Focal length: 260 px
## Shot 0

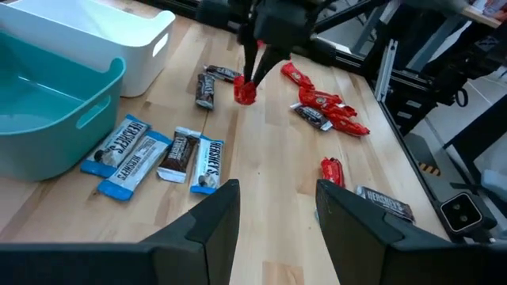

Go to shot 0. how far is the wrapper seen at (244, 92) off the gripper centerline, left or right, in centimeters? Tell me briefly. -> Just about 2.7 centimeters to the left.
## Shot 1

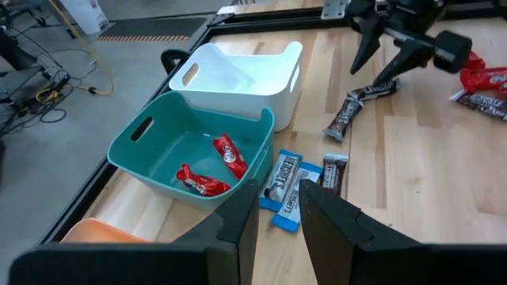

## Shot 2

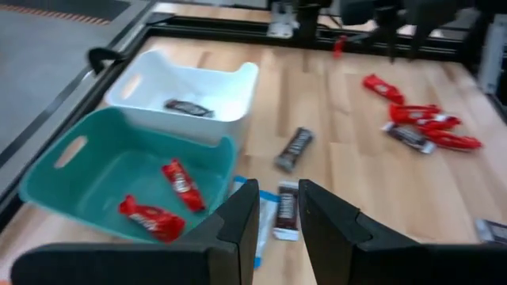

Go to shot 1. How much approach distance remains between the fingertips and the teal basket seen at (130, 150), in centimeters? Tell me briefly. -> The teal basket seen at (130, 150): 24.1 centimeters.
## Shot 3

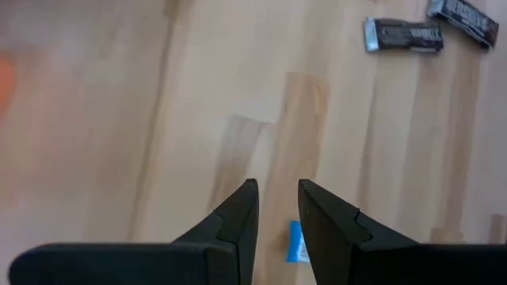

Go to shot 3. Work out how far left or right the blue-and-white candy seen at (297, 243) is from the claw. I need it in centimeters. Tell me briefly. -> I'd say 2.4 centimeters to the right.
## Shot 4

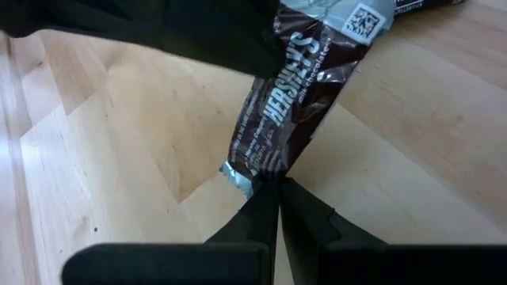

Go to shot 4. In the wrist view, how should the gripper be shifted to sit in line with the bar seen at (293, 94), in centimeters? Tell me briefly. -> 0.3 centimeters to the right and 4.2 centimeters up, roughly.
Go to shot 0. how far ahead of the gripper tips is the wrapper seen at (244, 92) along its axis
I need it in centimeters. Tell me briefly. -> Estimated 27.5 centimeters.
